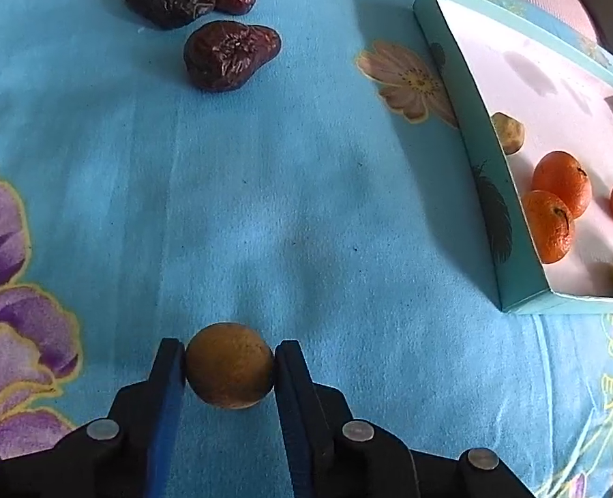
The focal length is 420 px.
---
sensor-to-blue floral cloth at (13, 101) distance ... 14.5 cm
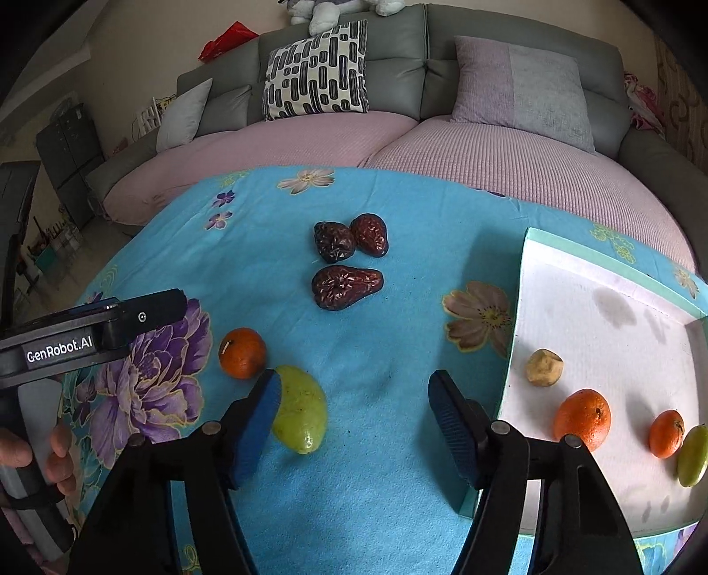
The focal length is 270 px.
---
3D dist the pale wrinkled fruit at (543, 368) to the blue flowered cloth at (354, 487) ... 12.9 cm
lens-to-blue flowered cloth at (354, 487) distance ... 12.4 cm
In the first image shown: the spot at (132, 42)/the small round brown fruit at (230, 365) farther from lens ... The spot at (132, 42)
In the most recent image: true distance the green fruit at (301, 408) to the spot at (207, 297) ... 16.3 cm
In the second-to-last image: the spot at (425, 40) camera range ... 26.0 cm
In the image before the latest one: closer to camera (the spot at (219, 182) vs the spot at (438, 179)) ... The spot at (219, 182)
